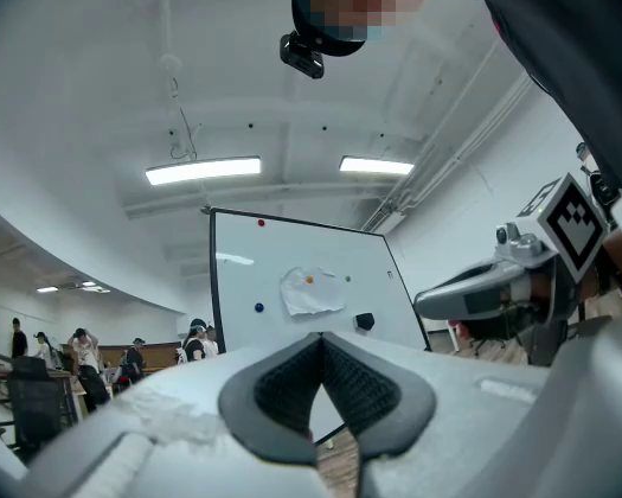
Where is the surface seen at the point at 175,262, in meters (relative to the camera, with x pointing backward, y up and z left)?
(-4.708, -0.445, 4.083)

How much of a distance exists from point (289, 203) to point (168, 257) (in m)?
3.932

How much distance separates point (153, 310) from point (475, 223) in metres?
7.948

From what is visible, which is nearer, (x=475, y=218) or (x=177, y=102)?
(x=177, y=102)

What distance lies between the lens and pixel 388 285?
42.42 inches

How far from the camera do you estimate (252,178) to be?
302.5cm

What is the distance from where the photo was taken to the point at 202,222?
11.856 feet

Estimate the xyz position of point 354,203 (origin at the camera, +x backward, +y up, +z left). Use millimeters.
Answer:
(-4182, 1104, -1063)

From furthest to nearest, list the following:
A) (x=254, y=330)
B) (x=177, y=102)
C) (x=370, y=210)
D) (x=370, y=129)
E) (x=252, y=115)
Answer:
(x=370, y=210) > (x=370, y=129) > (x=252, y=115) > (x=177, y=102) > (x=254, y=330)

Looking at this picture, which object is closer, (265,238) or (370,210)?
(265,238)

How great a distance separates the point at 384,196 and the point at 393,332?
11.885 ft

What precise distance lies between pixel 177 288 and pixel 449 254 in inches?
276.81

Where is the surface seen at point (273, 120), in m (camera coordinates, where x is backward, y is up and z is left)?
(-2.159, 1.809, 0.543)

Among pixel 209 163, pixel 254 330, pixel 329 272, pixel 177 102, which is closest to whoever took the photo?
pixel 254 330

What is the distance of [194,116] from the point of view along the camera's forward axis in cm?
175.5

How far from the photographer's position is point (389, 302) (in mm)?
995

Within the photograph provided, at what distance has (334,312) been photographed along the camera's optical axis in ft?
2.439

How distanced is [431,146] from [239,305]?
4.026 metres

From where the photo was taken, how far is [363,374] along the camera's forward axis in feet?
0.221

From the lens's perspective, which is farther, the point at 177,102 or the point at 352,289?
the point at 177,102

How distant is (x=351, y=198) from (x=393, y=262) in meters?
2.720

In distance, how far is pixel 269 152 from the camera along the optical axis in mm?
2647

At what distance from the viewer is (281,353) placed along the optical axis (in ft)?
0.257
